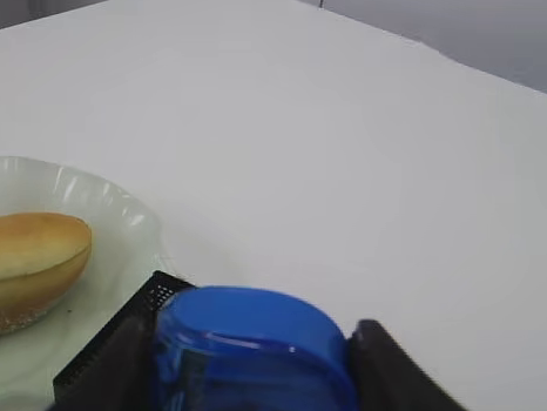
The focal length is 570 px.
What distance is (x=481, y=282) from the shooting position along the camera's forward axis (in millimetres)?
459

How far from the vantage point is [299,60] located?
770 millimetres

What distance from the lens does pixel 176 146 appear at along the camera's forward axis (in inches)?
22.06

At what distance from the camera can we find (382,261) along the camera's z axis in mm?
465

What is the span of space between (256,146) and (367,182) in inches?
4.60

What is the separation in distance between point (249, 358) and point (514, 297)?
15.75 inches

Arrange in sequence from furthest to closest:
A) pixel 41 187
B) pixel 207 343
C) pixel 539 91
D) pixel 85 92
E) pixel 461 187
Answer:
pixel 539 91 → pixel 85 92 → pixel 461 187 → pixel 41 187 → pixel 207 343

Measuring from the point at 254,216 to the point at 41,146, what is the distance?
211mm

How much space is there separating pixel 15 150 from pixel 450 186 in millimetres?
408

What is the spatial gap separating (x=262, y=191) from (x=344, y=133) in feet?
0.496

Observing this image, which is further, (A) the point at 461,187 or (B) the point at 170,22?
(B) the point at 170,22

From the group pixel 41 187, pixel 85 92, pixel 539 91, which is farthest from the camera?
pixel 539 91

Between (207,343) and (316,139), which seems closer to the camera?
(207,343)

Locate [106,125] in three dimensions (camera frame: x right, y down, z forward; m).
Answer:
(-0.167, -0.080, 0.572)

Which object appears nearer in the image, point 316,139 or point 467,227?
point 467,227

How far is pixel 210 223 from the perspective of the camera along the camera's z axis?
1.552ft

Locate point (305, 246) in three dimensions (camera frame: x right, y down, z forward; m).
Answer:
(0.026, 0.033, 0.467)

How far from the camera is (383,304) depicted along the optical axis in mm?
425

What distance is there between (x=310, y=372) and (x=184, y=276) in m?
0.328

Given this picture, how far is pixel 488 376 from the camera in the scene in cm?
38.5

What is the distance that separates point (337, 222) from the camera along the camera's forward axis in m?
0.498

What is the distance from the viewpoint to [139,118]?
0.594m

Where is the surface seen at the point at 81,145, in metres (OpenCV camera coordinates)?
(-0.181, -0.057, 0.539)
